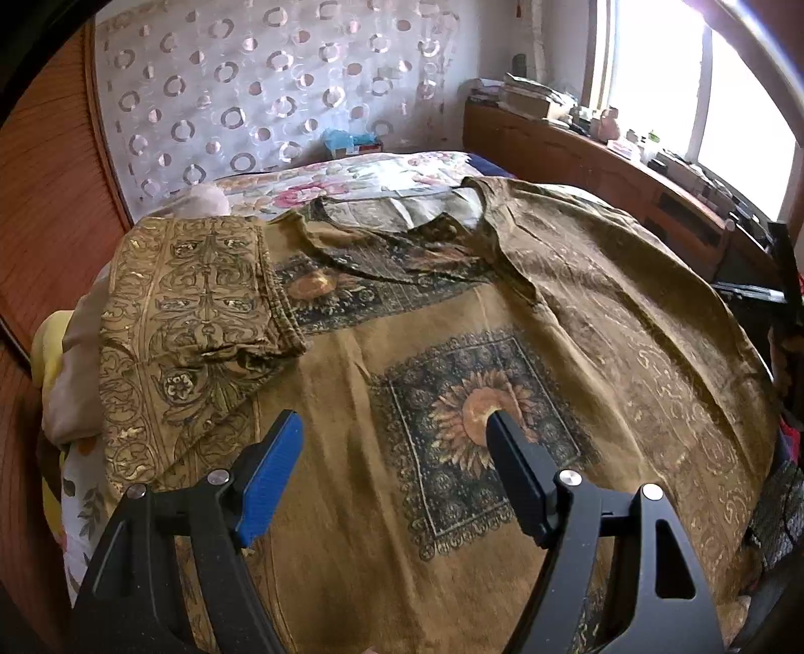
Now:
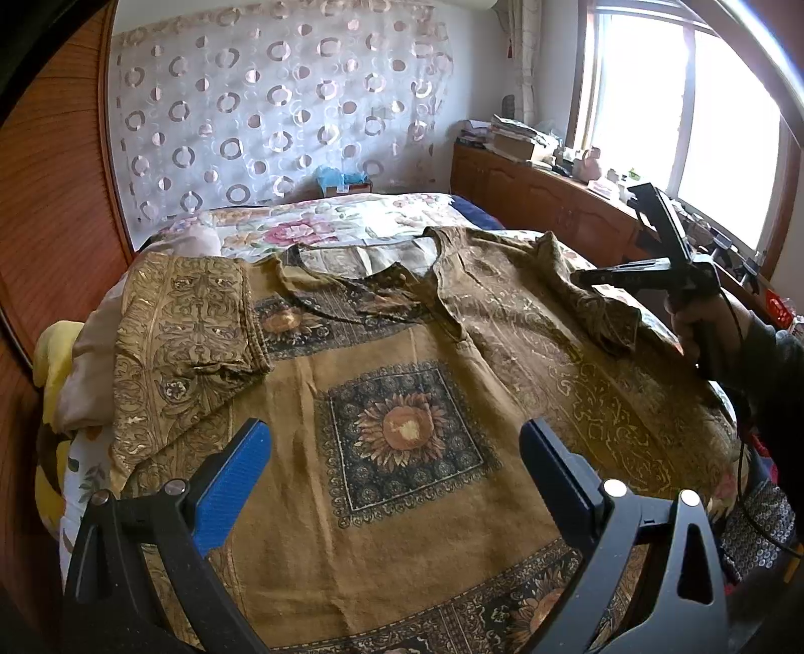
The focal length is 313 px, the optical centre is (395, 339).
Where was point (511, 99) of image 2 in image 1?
[522, 57]
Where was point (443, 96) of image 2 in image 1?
[452, 55]
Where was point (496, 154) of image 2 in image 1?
[510, 112]
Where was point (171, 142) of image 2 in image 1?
[168, 117]
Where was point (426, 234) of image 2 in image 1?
[465, 185]
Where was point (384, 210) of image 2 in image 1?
[399, 168]
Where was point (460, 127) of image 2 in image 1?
[471, 85]
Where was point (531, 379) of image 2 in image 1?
[612, 349]
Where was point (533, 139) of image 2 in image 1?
[548, 97]
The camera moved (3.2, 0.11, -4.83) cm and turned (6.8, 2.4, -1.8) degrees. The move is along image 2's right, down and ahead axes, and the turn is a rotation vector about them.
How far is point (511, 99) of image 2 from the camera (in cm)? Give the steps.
Same point in image 1: (522, 57)
Lens distortion: too large to triangulate
Depth ≈ 166.8 cm
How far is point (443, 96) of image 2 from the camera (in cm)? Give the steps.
Same point in image 1: (452, 55)
Lens distortion: too large to triangulate
Depth ≈ 166.3 cm
